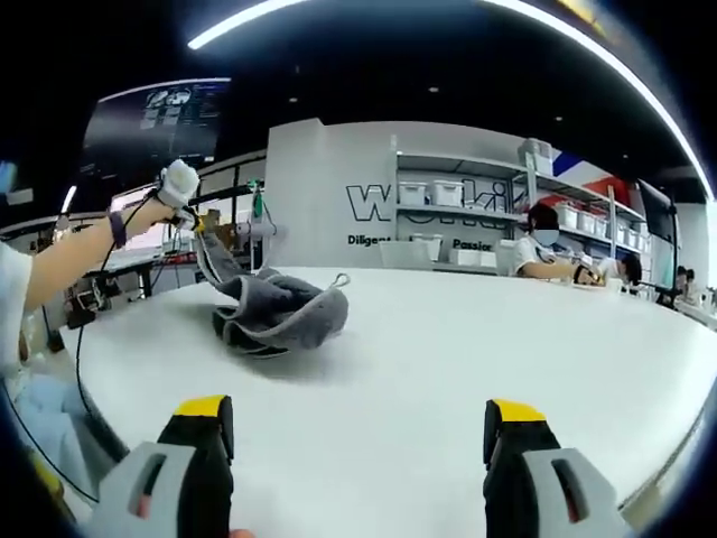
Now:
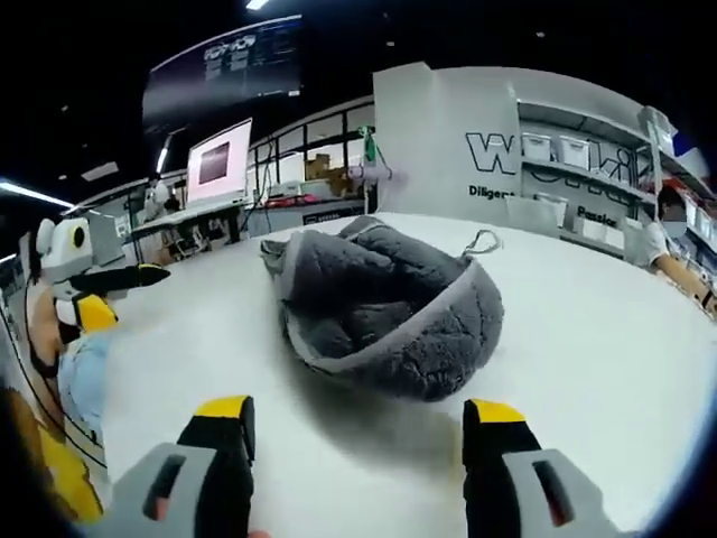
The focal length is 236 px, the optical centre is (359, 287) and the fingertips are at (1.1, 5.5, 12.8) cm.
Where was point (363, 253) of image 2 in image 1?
[278, 291]
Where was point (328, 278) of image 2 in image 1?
[260, 301]
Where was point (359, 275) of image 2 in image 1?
[277, 303]
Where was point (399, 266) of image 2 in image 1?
[296, 295]
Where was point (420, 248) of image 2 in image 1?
[306, 285]
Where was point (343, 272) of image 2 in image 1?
[269, 301]
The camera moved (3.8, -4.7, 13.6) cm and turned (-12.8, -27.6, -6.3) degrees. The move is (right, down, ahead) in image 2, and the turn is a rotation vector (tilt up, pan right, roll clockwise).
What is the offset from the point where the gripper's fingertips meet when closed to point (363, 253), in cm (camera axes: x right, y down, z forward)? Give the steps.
Same point in image 1: (278, 291)
Lens distortion: too large to triangulate
Depth ≈ 15.9 cm
Right of the camera = (x − centre x) × depth ÷ focal length = (363 − 359) × 15.9 ÷ 236 = 0.3 cm
Down from the camera = (y − centre y) × depth ÷ focal length = (253 − 287) × 15.9 ÷ 236 = -2.3 cm
Offset = (right, down, depth) − fingertips = (0.3, -2.3, 15.9) − (1.1, 5.5, 12.8) = (-0.8, -7.8, 3.1) cm
Between the fingers? no
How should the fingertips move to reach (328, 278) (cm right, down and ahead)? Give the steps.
Same point in image 1: (260, 301)
Lens distortion: too large to triangulate
Depth ≈ 15.2 cm
Right of the camera = (x − centre x) × depth ÷ focal length = (328 − 359) × 15.2 ÷ 236 = -2.0 cm
Down from the camera = (y − centre y) × depth ÷ focal length = (278 − 287) × 15.2 ÷ 236 = -0.6 cm
Offset = (right, down, depth) − fingertips = (-2.0, -0.6, 15.2) − (1.1, 5.5, 12.8) = (-3.1, -6.1, 2.4) cm
Between the fingers? no
